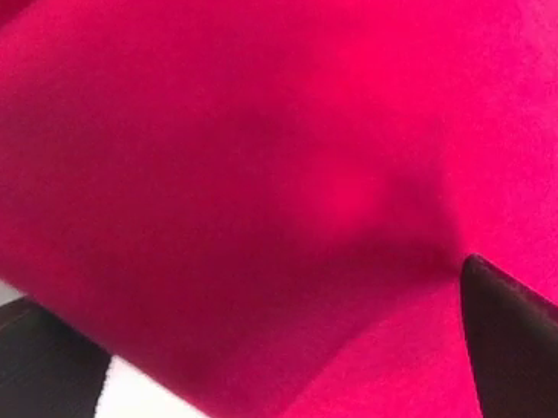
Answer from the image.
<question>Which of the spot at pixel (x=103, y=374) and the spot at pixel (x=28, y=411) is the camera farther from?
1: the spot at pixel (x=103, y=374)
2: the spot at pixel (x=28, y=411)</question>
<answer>1: the spot at pixel (x=103, y=374)</answer>
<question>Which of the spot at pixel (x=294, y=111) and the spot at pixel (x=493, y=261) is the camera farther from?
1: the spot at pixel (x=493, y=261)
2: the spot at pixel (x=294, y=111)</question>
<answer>1: the spot at pixel (x=493, y=261)</answer>
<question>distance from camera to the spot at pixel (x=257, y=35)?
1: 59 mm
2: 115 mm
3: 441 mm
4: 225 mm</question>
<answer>2: 115 mm</answer>
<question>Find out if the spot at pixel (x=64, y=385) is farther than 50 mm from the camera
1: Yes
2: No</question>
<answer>1: Yes</answer>
